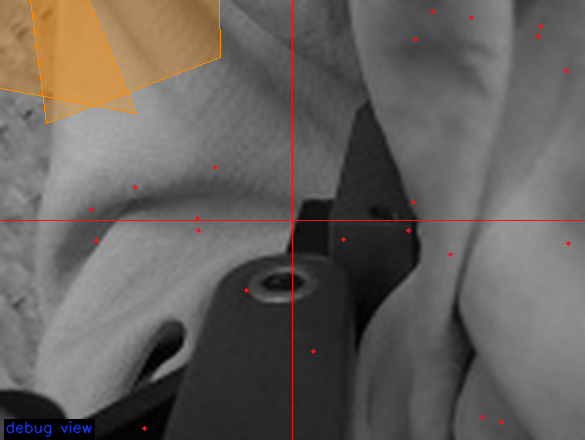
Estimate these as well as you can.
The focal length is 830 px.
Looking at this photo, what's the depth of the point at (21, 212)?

300 millimetres

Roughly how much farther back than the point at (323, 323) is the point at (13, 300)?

221 millimetres

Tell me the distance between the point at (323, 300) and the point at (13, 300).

237 millimetres

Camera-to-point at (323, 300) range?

80 millimetres

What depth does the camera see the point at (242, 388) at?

69 millimetres

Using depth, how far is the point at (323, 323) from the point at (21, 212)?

242 millimetres

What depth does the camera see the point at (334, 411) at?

66 millimetres

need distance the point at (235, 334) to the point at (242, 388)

8 millimetres

